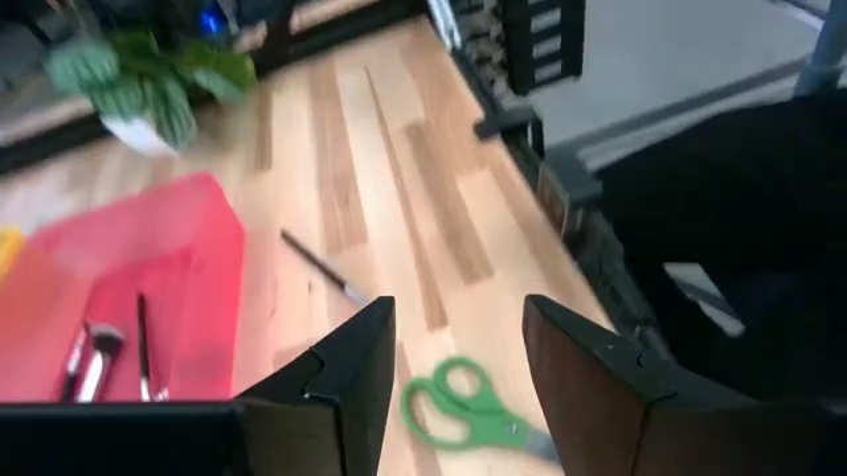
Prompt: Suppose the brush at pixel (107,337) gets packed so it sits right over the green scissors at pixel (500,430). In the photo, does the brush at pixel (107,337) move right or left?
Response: right

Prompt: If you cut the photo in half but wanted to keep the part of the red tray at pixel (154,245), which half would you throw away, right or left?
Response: right

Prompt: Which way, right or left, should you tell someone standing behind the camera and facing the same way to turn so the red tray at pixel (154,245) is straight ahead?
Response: left

